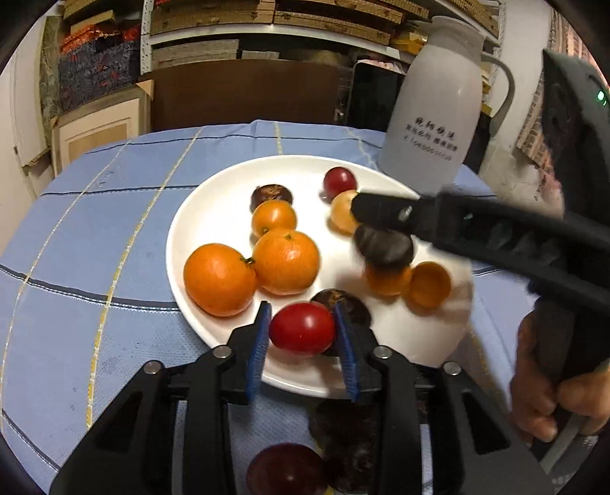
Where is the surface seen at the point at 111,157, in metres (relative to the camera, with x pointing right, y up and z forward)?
(-0.359, 0.177, 0.308)

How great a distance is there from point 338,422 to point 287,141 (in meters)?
0.404

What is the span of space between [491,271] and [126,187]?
1.615 ft

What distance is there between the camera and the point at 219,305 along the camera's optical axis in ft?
0.400

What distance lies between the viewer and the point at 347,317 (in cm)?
10.1

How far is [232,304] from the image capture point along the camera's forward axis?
0.126m

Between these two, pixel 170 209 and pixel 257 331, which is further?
pixel 170 209

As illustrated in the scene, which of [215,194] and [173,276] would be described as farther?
[215,194]

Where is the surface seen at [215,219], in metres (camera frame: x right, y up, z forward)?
(-0.075, 0.027, 0.196)

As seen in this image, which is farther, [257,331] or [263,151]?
[263,151]

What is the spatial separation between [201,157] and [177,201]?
0.118 metres

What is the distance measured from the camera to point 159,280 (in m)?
0.164

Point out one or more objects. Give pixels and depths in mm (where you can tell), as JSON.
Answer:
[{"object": "glossy red tomato", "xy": [303, 328], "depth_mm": 103}, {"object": "white plate", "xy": [191, 244]}]

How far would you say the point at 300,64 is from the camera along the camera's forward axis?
760 mm

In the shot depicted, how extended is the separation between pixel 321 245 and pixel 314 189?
0.085m

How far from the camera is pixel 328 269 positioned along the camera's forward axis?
18.8cm

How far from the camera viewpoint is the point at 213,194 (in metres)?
0.202

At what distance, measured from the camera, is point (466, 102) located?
21.5 centimetres
